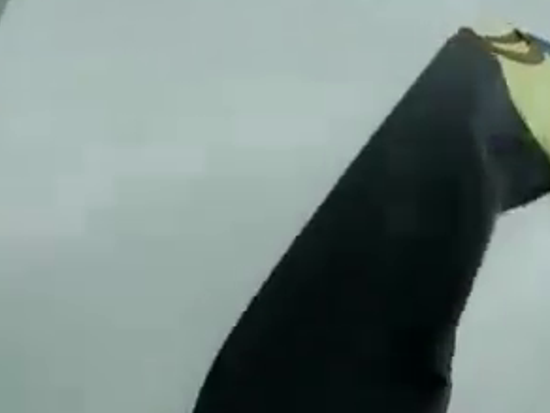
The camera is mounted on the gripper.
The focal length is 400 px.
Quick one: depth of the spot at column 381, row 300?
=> Approx. 15.5 centimetres
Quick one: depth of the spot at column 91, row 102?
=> Approx. 27.5 centimetres
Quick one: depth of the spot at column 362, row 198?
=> Approx. 19.4 centimetres
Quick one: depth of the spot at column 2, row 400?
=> Approx. 12.9 centimetres
